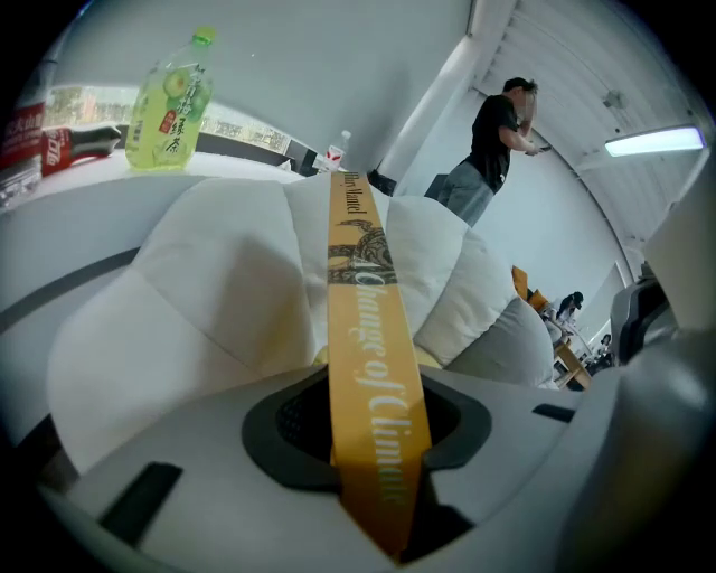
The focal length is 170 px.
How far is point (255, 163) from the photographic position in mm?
447

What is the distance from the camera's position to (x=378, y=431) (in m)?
0.046

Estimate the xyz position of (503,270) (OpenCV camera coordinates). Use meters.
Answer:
(0.392, -0.032, 0.379)

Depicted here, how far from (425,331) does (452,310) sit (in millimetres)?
82

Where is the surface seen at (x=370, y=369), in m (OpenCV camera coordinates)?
(0.004, 0.033, 0.059)

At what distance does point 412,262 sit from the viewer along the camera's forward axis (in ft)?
1.167

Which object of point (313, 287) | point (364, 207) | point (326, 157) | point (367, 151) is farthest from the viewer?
point (367, 151)

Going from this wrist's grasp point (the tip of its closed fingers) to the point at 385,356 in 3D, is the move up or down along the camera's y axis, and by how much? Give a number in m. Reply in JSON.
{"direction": "up", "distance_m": 0.024}

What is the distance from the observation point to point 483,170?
28.65 inches

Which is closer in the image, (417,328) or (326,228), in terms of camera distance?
(326,228)

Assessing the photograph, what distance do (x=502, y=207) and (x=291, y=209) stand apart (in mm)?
2823

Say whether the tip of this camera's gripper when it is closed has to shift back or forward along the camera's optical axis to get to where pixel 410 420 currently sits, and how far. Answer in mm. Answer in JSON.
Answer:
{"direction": "back", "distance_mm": 62}

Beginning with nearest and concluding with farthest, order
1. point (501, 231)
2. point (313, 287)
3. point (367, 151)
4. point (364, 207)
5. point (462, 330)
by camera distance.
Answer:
1. point (364, 207)
2. point (313, 287)
3. point (462, 330)
4. point (367, 151)
5. point (501, 231)

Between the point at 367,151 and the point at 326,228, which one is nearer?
the point at 326,228

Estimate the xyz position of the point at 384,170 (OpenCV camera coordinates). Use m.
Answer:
(0.215, -1.002, 1.347)

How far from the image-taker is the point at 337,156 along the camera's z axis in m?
0.518

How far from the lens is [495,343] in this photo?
33.4 cm

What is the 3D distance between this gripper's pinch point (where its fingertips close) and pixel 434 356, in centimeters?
34.4

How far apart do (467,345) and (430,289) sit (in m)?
0.178

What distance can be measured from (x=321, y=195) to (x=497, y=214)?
271.0 centimetres

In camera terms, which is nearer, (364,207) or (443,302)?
(364,207)

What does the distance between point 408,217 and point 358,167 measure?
92.2cm

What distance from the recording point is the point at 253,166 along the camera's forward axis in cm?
42.5

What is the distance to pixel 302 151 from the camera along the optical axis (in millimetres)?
588

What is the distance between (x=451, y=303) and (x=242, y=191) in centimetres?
45.5

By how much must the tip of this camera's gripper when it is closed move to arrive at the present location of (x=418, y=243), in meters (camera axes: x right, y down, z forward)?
(0.123, -0.140, 0.251)

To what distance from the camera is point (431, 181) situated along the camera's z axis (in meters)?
1.979
